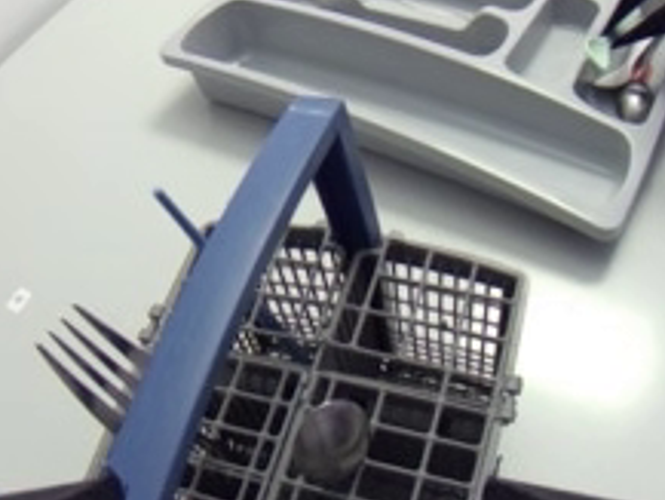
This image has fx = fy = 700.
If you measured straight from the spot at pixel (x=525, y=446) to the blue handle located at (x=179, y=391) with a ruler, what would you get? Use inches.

9.8 inches

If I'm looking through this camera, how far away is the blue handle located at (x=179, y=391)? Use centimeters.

15.6 centimeters

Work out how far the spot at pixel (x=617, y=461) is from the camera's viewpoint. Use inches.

13.3 inches

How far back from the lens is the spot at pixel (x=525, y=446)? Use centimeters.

35.1 centimeters

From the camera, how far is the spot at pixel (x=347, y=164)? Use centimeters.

24.1 centimeters

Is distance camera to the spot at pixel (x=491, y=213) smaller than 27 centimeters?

No

